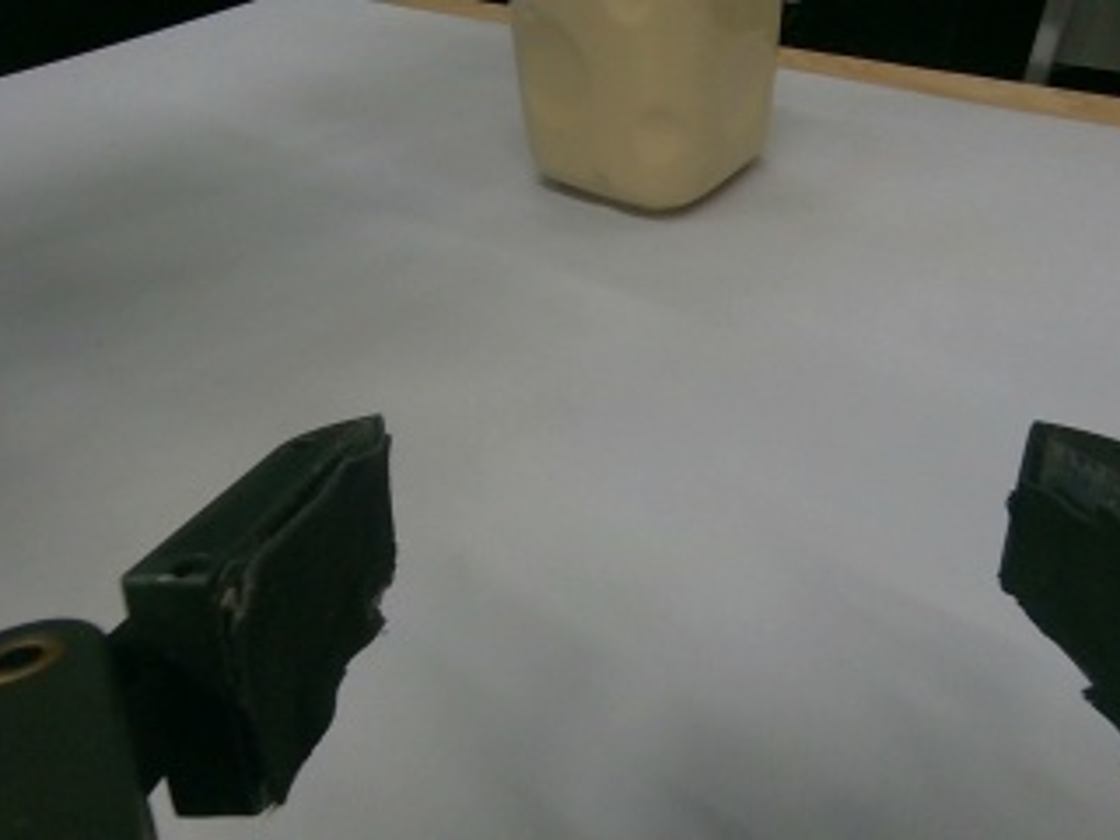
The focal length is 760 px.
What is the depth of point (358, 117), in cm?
39.2
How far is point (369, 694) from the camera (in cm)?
15.5
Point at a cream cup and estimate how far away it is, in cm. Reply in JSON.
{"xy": [652, 96], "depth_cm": 25.9}
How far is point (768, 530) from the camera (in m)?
0.181
